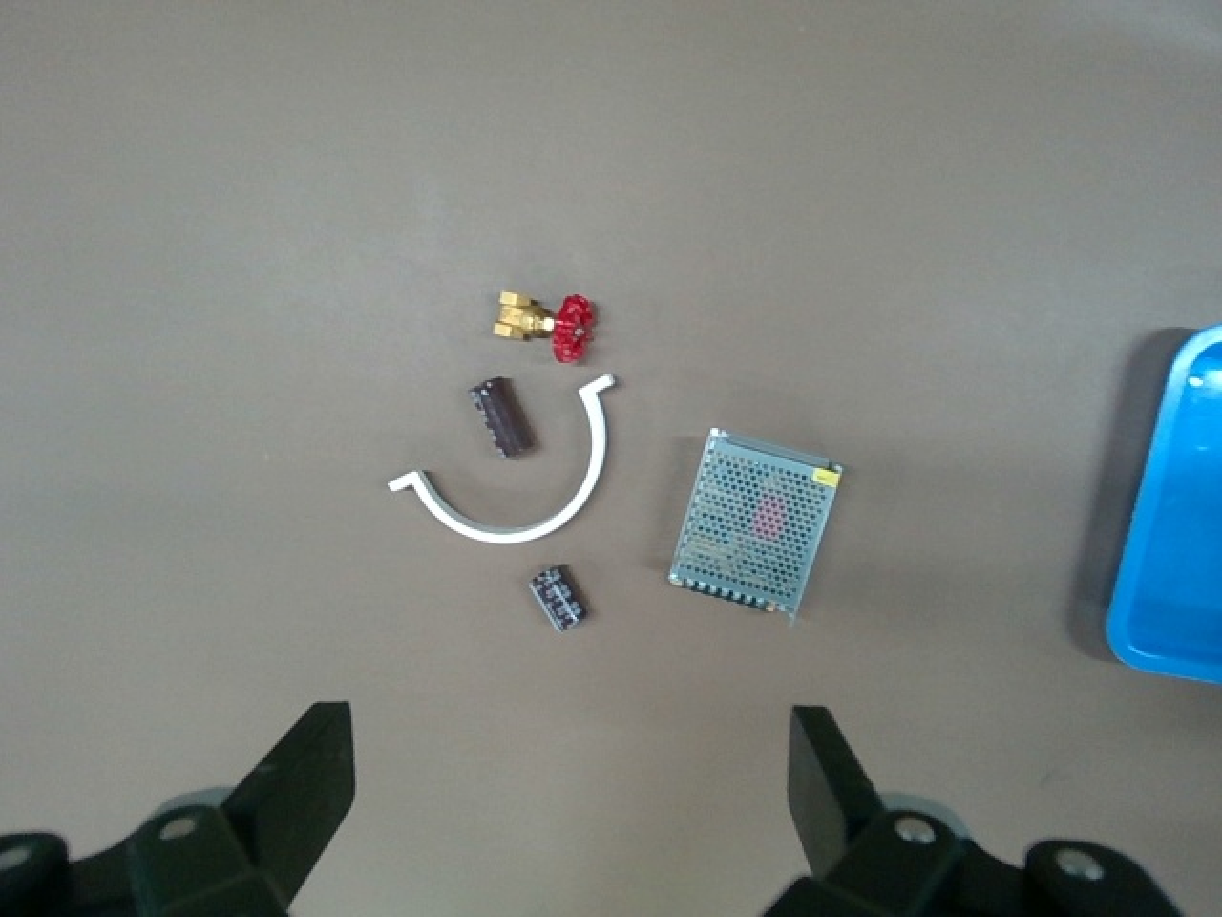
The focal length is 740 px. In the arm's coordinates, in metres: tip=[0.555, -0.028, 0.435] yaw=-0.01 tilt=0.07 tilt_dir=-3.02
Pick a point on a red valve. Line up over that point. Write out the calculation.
Red valve: at (575, 319)
Spot straight below the gripper: (643, 490)
Offset right in the picture ~ -0.047 m
Offset up in the picture ~ 0.134 m
Picture right, in the arm's axes = (cos(yaw), sin(yaw)) = (cos(-0.01), sin(-0.01)) = (1.000, -0.010)
Picture up, in the arm's axes = (-sin(yaw), cos(yaw)) = (0.010, 1.000)
Move = offset right * picture right + offset up * picture up = -0.047 * (1.000, -0.010) + 0.134 * (0.010, 1.000) = (-0.046, 0.134) m
New position = tip + move = (0.555, -0.028) + (-0.046, 0.134) = (0.509, 0.106) m
Distance to move = sqrt((-0.046)**2 + 0.134**2) = 0.142 m
Lined up to begin with (within 0.02 m)? 0.142 >= 0.02, so no
